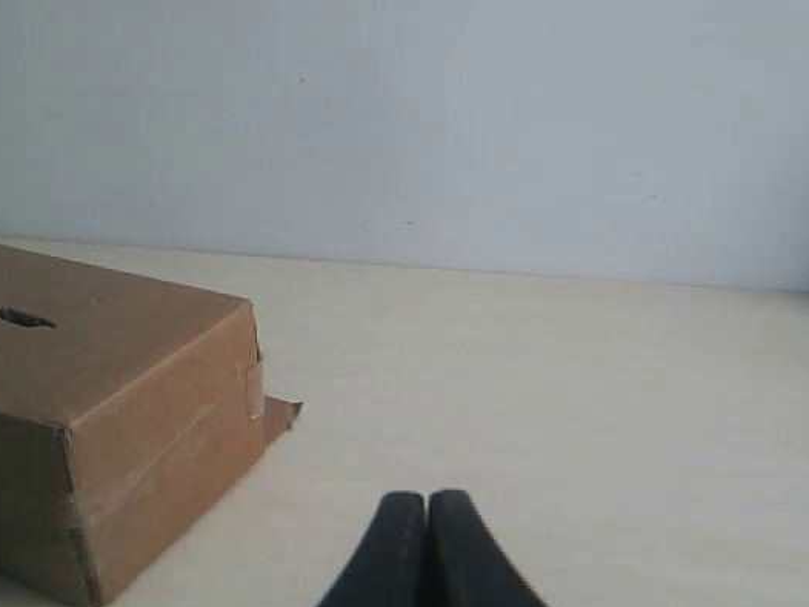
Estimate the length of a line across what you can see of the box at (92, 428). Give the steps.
Physical size ≈ 17.2 cm
Endpoints: (56, 597), (127, 274)
Apparent size = √((127 - 56)² + (597 - 274)²) = 331 px
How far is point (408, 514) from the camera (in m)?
0.11
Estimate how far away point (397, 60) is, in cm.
60.6
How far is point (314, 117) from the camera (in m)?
0.64
